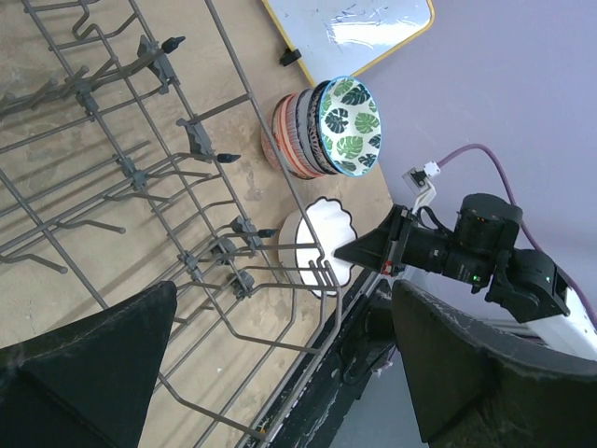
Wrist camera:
Straight-line distance, gripper fingertips to the leaf bowl at (x=349, y=114)?
Something like 399 mm.

What's the depth to the white bowl at (x=330, y=219)?
Roughly 545 mm.

Estimate the left/right move needed to align the gripper with the white bowl at (x=330, y=219).
About 51 mm right, I think.

